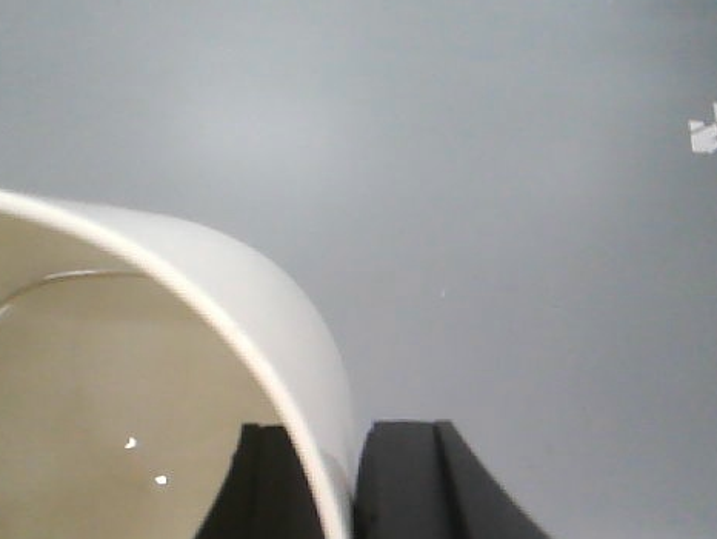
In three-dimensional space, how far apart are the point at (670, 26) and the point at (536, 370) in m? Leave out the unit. 0.82
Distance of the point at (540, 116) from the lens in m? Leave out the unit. 1.49
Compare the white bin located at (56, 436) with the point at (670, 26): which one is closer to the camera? white bin located at (56, 436)
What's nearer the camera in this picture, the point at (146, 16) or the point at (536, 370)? point at (536, 370)
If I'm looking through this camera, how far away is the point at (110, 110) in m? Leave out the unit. 1.39
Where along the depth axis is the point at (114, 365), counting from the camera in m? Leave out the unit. 0.17
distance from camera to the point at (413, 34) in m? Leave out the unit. 1.55
